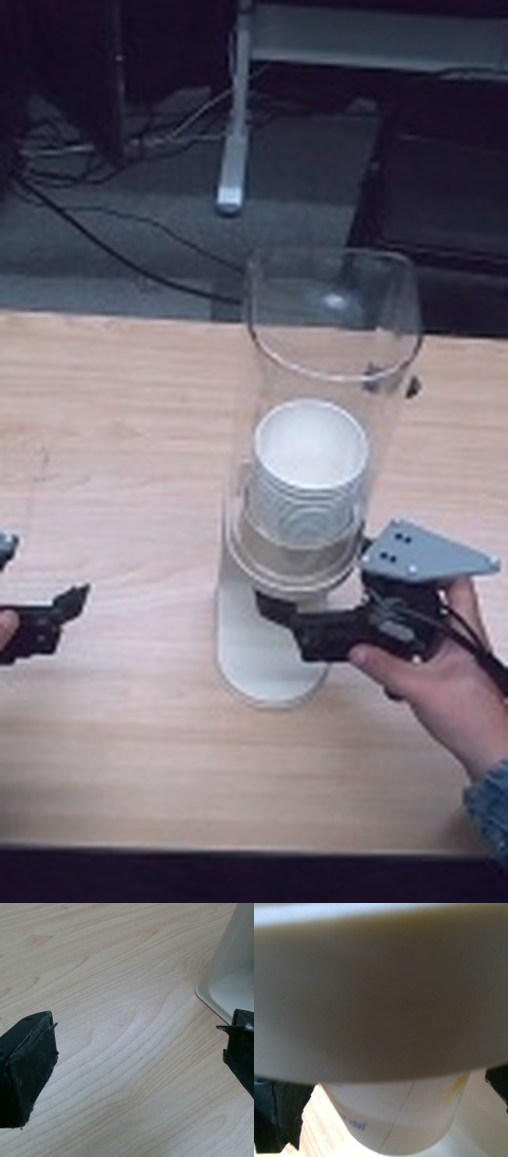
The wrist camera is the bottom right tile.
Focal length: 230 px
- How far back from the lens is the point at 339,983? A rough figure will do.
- roughly 4 centimetres
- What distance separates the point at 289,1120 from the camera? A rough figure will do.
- roughly 7 centimetres
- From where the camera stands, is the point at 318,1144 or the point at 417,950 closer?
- the point at 417,950
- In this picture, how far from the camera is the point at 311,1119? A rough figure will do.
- roughly 22 centimetres
